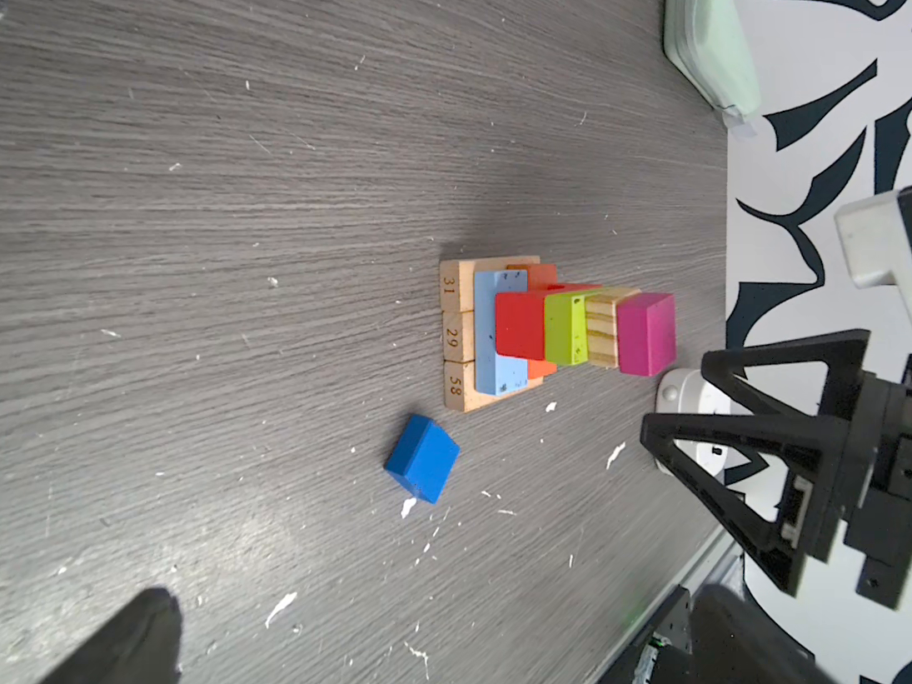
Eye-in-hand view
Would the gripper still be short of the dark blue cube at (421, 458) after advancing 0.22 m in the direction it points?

Nope

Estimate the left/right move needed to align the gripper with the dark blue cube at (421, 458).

Right: 0.001 m

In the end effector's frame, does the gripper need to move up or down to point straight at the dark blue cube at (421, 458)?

Down

